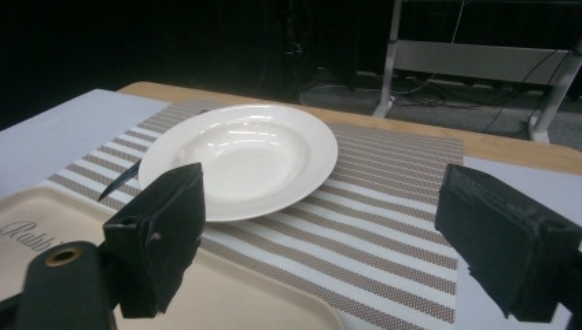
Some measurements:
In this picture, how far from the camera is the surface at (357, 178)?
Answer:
33.2 centimeters
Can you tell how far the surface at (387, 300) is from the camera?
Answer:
22.1 centimeters
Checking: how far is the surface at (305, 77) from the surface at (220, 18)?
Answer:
80.5 centimeters
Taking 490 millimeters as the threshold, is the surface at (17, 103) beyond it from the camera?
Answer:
yes
